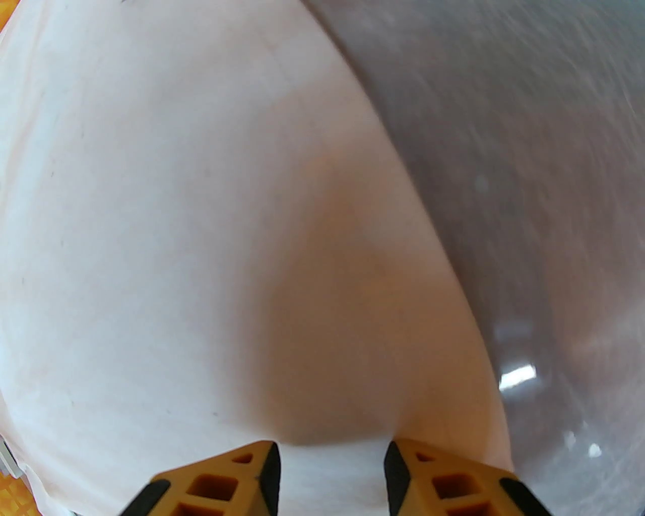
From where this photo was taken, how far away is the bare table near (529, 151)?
6.6 cm
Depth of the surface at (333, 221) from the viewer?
8.0 cm
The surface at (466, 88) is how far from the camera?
6.6 cm
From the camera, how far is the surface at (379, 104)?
7.2 cm
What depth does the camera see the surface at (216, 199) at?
8.5 cm
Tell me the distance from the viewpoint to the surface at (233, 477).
6.4 cm
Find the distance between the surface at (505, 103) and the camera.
6.5 cm
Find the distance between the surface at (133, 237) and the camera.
9.4 cm
